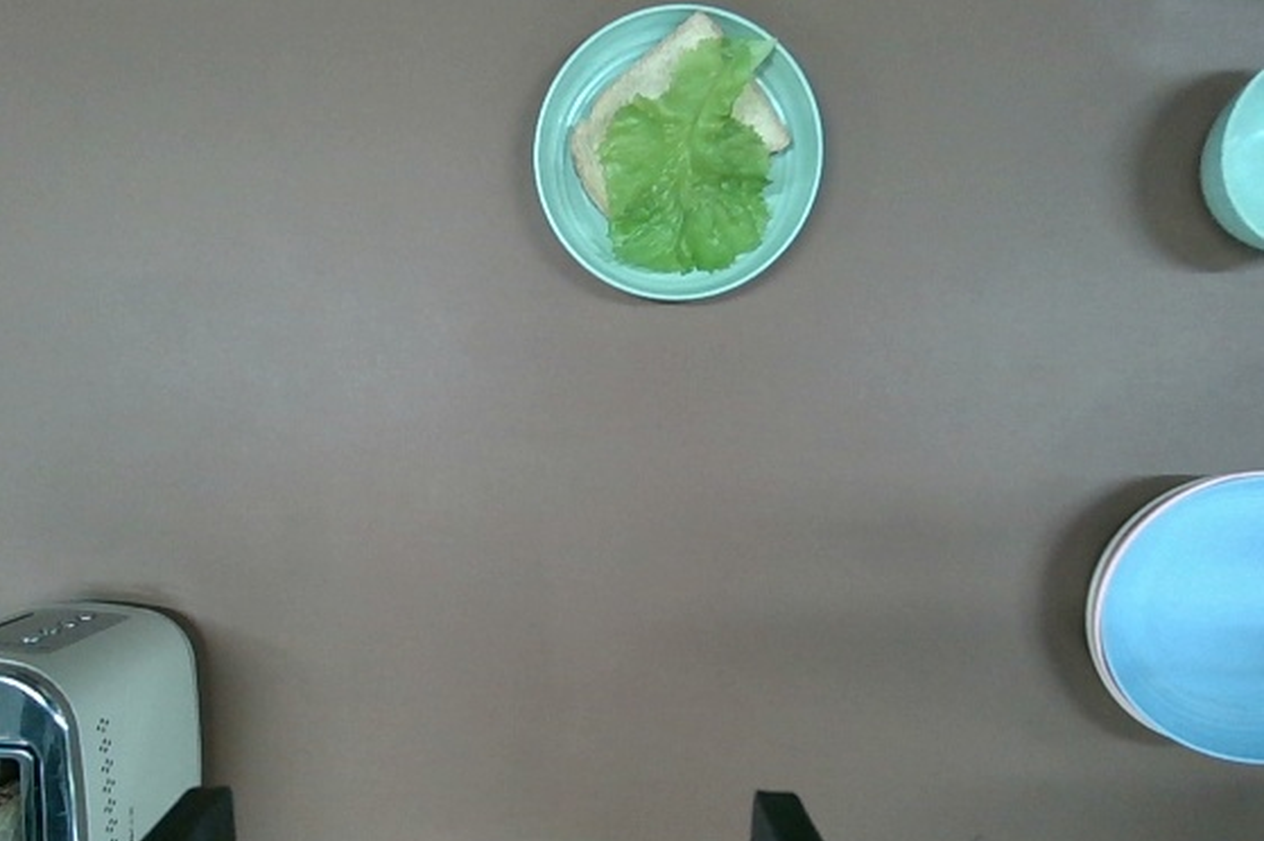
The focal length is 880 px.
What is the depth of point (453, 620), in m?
0.667
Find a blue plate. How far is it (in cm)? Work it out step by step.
Pixel: (1176, 600)
Edge pixels: (1175, 491), (1175, 738)
Size in pixels = 738 − 491 = 247 px
True size ≈ 17.5 cm
Depth = focal length × true size / size in pixels = 880 × 17.5 / 247 = 62.3 cm
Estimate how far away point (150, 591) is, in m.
0.676
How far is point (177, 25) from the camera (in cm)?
62.9
